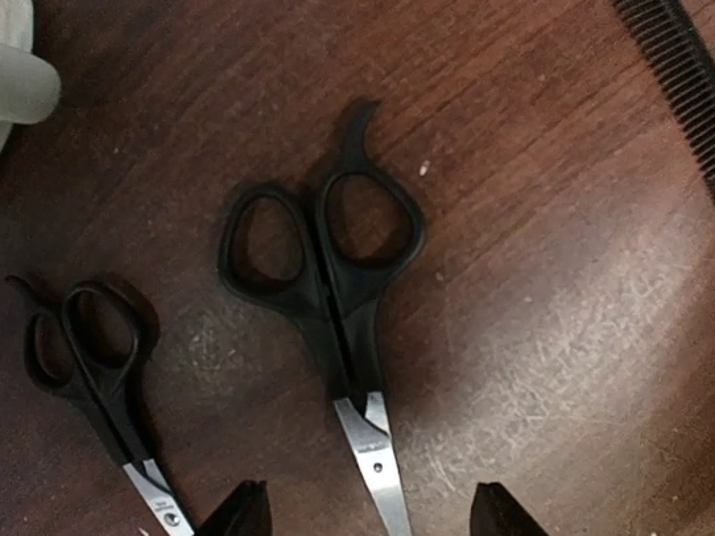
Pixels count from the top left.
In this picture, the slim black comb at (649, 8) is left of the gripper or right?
right

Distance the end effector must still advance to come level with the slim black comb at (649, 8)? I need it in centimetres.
approx. 6 centimetres

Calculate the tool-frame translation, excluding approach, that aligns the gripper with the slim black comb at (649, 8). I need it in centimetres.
right: 9 centimetres and up: 12 centimetres

